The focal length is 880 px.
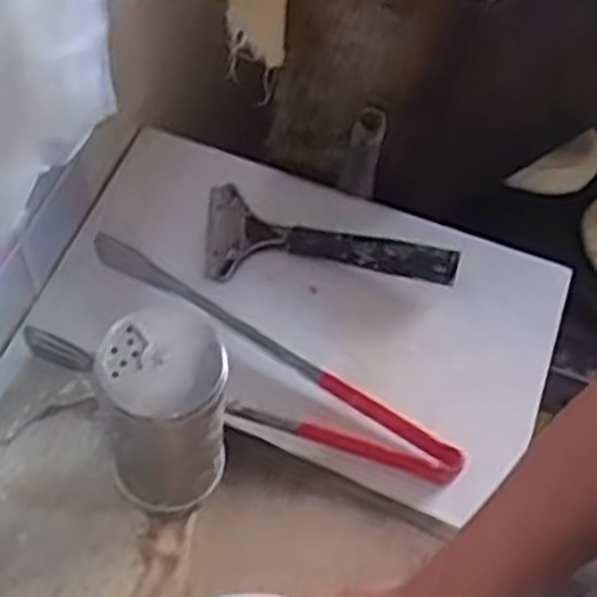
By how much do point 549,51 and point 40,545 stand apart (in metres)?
0.67

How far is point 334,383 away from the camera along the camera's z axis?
0.67 m

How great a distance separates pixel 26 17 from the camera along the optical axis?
0.37 metres

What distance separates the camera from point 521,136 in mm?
914

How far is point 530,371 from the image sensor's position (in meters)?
0.73

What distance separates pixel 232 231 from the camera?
75.2 centimetres

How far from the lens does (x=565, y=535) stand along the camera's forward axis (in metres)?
0.45

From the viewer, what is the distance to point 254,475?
2.108 feet

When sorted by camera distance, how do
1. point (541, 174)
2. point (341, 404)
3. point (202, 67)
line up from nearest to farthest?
point (341, 404), point (202, 67), point (541, 174)

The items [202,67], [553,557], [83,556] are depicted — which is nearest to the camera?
[553,557]

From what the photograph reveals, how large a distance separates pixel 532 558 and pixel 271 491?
0.755 ft

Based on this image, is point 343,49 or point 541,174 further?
point 541,174

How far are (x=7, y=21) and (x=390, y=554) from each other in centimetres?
42.7

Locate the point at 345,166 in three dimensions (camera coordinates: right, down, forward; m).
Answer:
(0.040, -0.115, 0.792)

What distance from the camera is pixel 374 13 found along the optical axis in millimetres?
666

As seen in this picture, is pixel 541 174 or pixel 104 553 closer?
pixel 104 553

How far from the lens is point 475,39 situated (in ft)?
2.26

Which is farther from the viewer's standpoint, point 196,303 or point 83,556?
point 196,303

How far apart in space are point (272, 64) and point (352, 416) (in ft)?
0.93

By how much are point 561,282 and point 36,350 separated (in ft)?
1.47

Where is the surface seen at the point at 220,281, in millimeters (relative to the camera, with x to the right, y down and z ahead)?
(-64, -13, 727)

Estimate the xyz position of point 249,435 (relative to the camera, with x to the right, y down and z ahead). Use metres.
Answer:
(-0.037, 0.103, 0.653)

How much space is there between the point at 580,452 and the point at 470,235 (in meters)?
0.38
